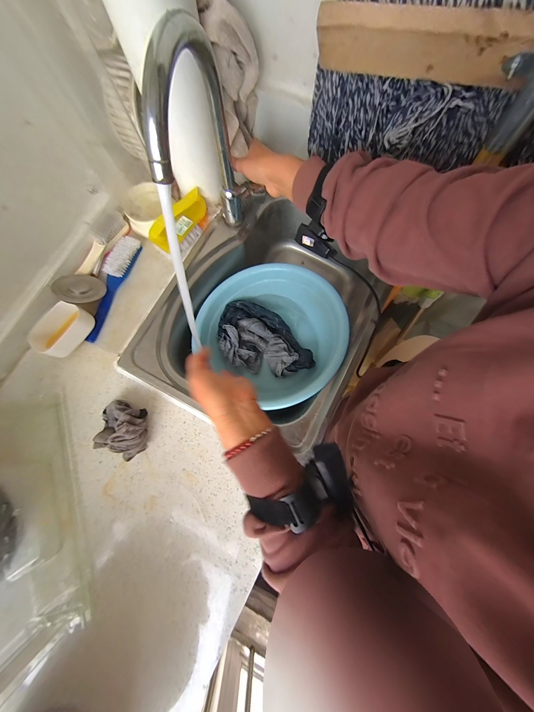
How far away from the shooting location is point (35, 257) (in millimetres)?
440

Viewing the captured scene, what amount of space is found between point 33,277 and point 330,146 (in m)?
0.580

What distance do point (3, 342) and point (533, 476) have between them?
2.332ft

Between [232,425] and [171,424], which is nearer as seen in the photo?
[232,425]

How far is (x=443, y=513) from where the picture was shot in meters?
0.159

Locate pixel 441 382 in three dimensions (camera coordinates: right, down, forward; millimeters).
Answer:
(151, 23, 204)

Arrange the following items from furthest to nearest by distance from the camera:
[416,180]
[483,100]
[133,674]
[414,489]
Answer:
[133,674], [483,100], [416,180], [414,489]

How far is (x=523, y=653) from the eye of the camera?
0.358 feet

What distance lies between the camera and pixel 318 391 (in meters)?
0.477

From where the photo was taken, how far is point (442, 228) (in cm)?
21.3

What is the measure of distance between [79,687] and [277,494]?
506 mm

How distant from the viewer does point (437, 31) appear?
8.71 inches

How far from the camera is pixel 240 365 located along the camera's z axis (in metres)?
0.599

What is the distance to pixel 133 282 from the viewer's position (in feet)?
1.661

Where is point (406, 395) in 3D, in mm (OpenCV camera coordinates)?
(140, 39, 237)

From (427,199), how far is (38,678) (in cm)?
84.7

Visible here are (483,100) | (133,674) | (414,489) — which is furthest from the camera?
(133,674)

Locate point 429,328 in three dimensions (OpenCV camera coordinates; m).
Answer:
(0.746, -0.125, 1.084)

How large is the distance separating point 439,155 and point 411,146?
42mm

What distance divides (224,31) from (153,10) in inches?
4.24

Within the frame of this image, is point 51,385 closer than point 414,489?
No

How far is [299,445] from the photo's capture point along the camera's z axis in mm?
445

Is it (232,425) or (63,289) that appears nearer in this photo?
(232,425)
